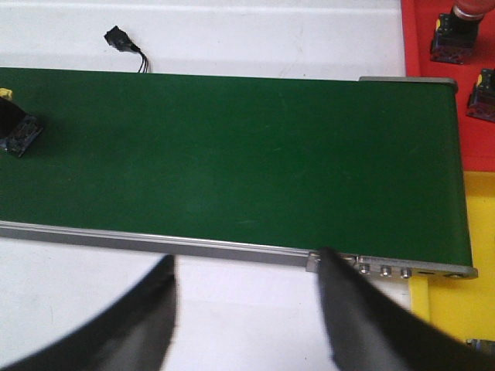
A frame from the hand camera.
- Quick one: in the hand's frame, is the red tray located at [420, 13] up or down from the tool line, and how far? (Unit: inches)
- 4 inches up
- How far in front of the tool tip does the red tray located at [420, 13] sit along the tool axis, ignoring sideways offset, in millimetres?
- about 374 millimetres
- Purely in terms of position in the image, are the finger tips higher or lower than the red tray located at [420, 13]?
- lower
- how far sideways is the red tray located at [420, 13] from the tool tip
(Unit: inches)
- 8 inches to the right
